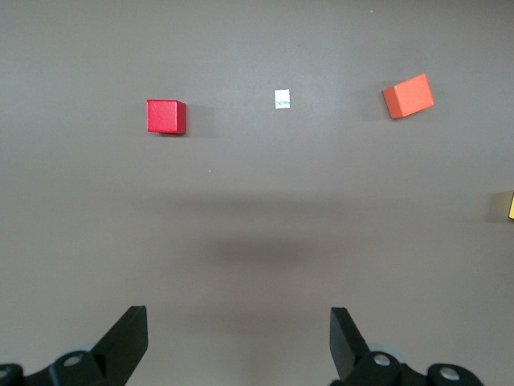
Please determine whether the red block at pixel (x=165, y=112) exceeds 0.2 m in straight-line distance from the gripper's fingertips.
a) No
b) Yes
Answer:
b
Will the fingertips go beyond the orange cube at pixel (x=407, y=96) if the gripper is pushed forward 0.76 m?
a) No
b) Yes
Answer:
b
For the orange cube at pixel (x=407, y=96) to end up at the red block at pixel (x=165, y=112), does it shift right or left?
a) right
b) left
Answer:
b
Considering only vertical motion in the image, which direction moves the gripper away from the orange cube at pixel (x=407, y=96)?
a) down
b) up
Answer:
a
